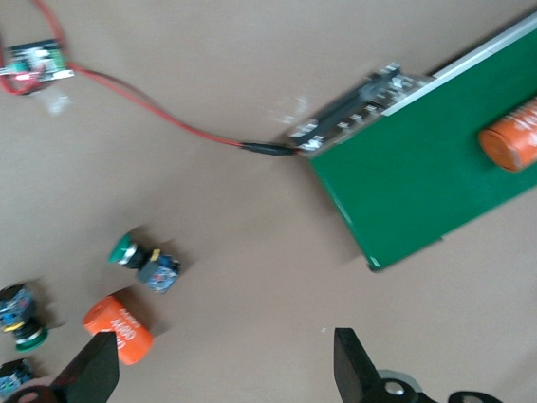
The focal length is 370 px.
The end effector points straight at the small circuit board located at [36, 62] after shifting 198 millimetres left and 178 millimetres up.
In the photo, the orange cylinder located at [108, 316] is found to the left of the gripper.
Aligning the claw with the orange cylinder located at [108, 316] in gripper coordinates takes 162 millimetres left and 102 millimetres down.
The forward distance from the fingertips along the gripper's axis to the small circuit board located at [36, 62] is 205 millimetres.
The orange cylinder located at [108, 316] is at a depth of 440 millimetres.
